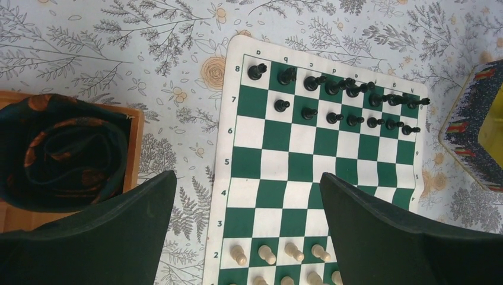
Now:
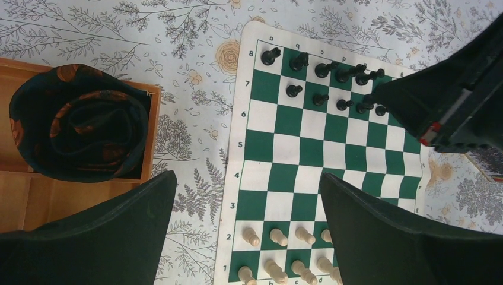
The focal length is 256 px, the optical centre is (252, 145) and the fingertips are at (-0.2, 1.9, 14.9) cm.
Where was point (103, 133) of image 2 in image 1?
[81, 160]
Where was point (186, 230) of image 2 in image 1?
[172, 249]
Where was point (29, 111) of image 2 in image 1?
[2, 142]
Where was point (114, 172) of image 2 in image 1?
[93, 198]
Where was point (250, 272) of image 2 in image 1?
out of view
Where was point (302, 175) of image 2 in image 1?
[291, 190]
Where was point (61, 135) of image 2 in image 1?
[37, 163]
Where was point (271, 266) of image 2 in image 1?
[260, 284]
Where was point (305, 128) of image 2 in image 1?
[294, 143]
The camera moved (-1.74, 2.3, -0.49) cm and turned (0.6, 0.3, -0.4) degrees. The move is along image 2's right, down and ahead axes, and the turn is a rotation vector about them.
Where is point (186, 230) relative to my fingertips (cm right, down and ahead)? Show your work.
Match in image 1: (172, 249)
Lens distortion: small
Without the rotation = (172, 249) rotated by (-0.6, -0.3, 0.4) degrees = (169, 252)
Disparity in y = 252 - 230 = 22 px
Pixels from centre = 252 - 145 = 107 px
Depth = (focal length * move down - pixels from centre * move ahead) / disparity = (256 * 2.3 - 107 * (-0.49)) / 22 = (588.8 - (-52.43)) / 22 = 641.23 / 22 = 29.1 cm
Right of the camera = (x - centre x) * depth / focal length = (186 - 252) * 29.1 / 256 = -7.5 cm
Down from the camera = (y - centre y) * depth / focal length = (230 - 145) * 29.1 / 256 = 9.7 cm
Offset = (right, down, depth) - fingertips = (-7.5, 9.7, 29.1) - (-0.2, 1.9, 14.9) = (-7.3, 7.8, 14.2) cm
Between the fingers? no
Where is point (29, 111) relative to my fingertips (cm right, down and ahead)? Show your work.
Match in image 1: (2, 142)
Lens distortion: small
Without the rotation = (2, 142) rotated by (-0.6, -0.3, 0.4) degrees = (-1, 143)
Disparity in y = 143 - 111 = 32 px
Pixels from centre = 143 - 145 = -2 px
Depth = (focal length * move down - pixels from centre * move ahead) / disparity = (256 * 2.3 - (-2) * (-0.49)) / 32 = (588.8 - 0.98) / 32 = 587.82 / 32 = 18.4 cm
Right of the camera ~ -16.3 cm
Down from the camera ~ -2.4 cm
Offset = (right, down, depth) - fingertips = (-16.3, -2.4, 18.4) - (-0.2, 1.9, 14.9) = (-16.1, -4.3, 3.5) cm
Between the fingers? no
